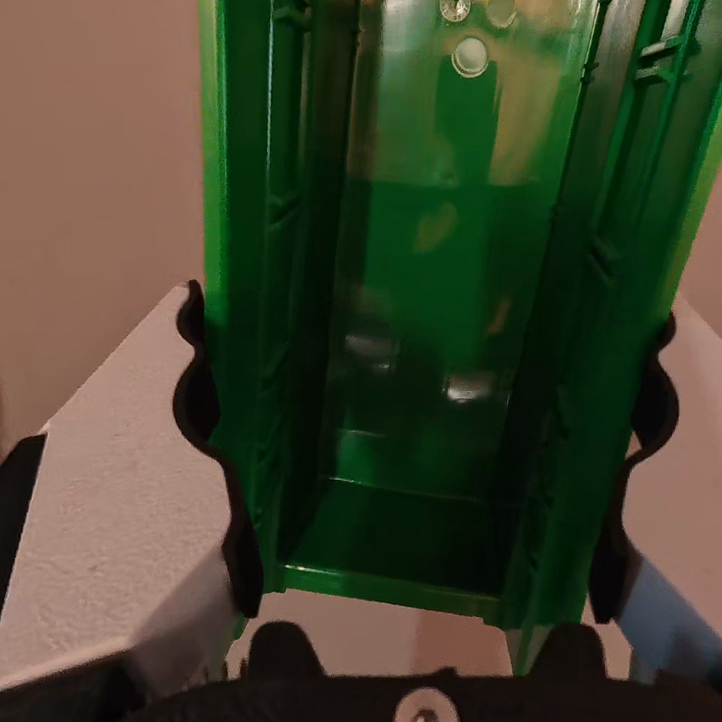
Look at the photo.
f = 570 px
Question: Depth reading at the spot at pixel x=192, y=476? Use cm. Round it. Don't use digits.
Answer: eight centimetres

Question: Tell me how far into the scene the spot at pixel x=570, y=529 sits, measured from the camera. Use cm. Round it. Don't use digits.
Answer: fourteen centimetres

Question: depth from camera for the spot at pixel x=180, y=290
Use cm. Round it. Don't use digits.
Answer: thirteen centimetres

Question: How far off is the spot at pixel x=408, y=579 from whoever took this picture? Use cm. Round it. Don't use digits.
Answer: twenty centimetres

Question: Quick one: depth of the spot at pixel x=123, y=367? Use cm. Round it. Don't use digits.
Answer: ten centimetres

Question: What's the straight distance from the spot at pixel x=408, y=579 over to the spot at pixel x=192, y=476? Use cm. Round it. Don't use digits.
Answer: fourteen centimetres

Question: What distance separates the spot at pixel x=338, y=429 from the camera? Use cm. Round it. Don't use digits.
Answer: twenty-two centimetres

